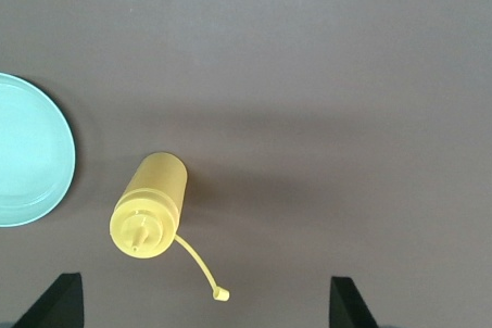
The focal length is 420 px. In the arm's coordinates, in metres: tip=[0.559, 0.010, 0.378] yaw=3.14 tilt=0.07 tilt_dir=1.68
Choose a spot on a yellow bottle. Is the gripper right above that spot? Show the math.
Yellow bottle: at (144, 219)
Where the gripper would land: (224, 124)
Gap right in the image ≈ -0.070 m
Gap up in the image ≈ -0.056 m
Image right, in the arm's axes = (cos(yaw), sin(yaw)) = (cos(3.14), sin(3.14)) = (-1.000, 0.002)
Image up, in the arm's axes = (-sin(yaw), cos(yaw)) = (-0.002, -1.000)
Move = gap right × image right + gap up × image up = -0.070 × (-1.000, 0.002) + (-0.056) × (-0.002, -1.000) = (0.070, 0.056) m
Goal = tip + move = (0.559, 0.010) + (0.070, 0.056) = (0.629, 0.066) m
Distance to move = √(0.070² + 0.056²) = 0.090 m
Lined up (within 0.02 m)? 0.090 ≥ 0.02, so no
